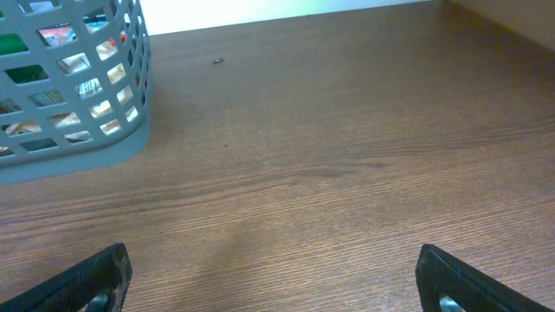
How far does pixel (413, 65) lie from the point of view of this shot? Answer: 0.432 m, roughly.
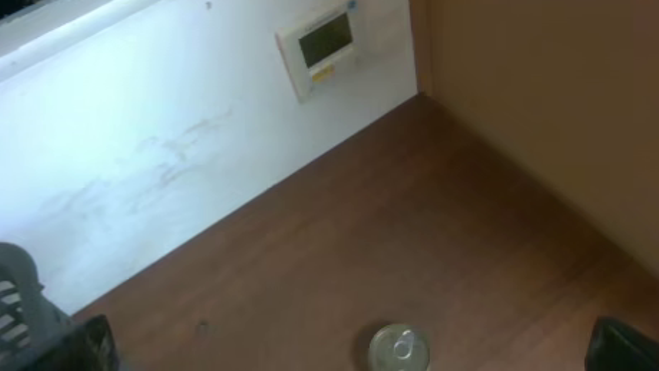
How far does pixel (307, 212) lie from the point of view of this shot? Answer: 0.753 m, roughly.
